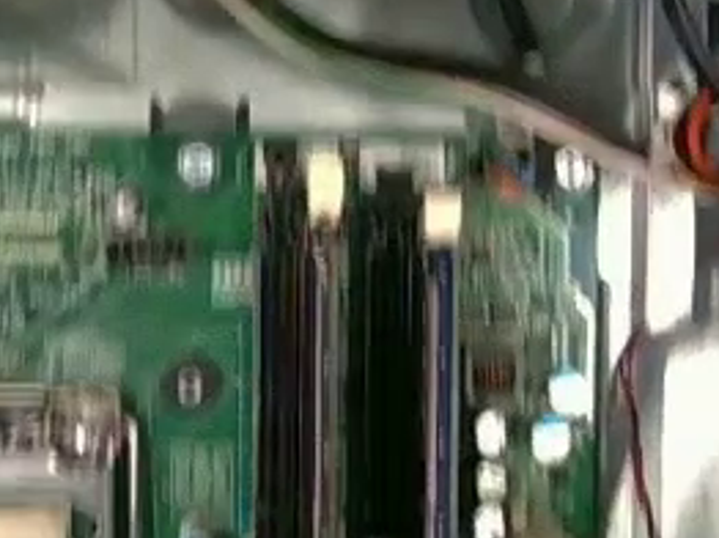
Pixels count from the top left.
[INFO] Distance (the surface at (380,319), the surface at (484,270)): 2.5 cm
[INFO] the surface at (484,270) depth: 21.7 cm
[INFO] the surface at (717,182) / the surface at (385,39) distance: 6.9 cm
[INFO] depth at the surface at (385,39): 22.0 cm
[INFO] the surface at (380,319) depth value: 20.6 cm
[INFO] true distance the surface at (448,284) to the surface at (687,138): 4.9 cm
